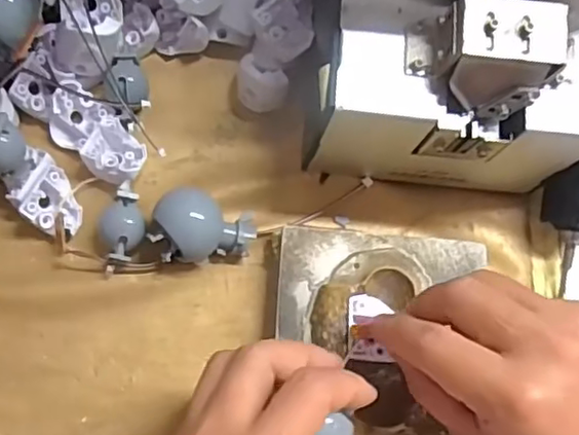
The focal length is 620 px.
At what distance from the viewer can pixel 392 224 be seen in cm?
35.1

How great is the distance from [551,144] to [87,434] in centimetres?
26.8

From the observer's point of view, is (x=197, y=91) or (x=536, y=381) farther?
(x=197, y=91)

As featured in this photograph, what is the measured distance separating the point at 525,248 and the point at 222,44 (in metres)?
0.203

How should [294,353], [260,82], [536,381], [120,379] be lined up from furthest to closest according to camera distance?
1. [260,82]
2. [120,379]
3. [294,353]
4. [536,381]

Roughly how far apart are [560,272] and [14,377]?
0.293m

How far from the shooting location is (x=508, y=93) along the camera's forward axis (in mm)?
285

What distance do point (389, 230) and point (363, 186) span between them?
0.092 feet

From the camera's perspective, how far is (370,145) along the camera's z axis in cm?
35.1

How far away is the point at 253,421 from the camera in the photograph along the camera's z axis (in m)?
0.220

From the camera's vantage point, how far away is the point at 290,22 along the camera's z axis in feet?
1.160

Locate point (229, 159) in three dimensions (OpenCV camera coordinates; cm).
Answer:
(-3.4, -3.1, 34.8)

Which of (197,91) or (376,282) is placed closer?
(376,282)

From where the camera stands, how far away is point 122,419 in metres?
0.298

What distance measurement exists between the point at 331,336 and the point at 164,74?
0.179 metres

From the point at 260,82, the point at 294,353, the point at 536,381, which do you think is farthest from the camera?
the point at 260,82

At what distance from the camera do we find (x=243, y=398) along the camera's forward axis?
0.228 metres

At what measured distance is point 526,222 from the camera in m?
0.361

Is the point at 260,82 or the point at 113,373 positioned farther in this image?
the point at 260,82

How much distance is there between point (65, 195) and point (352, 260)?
0.154 metres

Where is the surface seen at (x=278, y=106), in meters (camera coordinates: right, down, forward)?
(-0.007, -0.061, 0.356)

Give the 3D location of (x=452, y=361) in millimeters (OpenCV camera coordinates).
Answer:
(59, 54, 235)

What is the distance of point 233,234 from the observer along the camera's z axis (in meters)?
0.317
